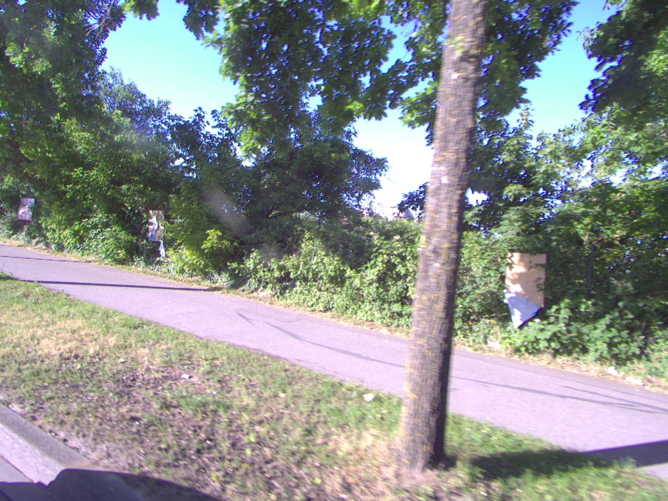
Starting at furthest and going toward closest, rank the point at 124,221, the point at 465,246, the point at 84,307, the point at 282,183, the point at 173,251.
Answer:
the point at 124,221, the point at 282,183, the point at 173,251, the point at 84,307, the point at 465,246

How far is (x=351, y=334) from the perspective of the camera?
23.8ft

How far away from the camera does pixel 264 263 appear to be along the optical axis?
978cm

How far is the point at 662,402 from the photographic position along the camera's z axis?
5.32m

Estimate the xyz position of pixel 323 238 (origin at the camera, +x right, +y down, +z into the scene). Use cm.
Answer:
(-24, -26, 945)

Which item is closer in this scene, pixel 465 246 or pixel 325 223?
pixel 465 246

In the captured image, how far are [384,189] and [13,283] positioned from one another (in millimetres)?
8699

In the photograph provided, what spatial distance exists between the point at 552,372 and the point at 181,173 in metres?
12.5

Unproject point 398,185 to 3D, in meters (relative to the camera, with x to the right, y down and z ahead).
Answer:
(1.80, -1.76, 11.81)

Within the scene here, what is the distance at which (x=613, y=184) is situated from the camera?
7.65 metres

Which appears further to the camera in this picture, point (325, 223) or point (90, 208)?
point (90, 208)

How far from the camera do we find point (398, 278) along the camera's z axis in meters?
8.35

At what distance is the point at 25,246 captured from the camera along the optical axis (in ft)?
49.0

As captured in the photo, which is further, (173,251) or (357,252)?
(173,251)

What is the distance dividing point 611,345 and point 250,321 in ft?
18.9

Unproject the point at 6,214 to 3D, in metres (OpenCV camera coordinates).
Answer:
(-13.89, -1.45, 16.95)

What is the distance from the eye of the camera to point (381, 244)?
26.6 ft

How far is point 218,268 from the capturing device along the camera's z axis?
10.7 metres

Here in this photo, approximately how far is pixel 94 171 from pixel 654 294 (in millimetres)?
14777

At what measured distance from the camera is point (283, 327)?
281 inches

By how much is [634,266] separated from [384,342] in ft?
16.7

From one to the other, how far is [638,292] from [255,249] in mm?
7625

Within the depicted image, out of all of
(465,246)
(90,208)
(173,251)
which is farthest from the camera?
(90,208)
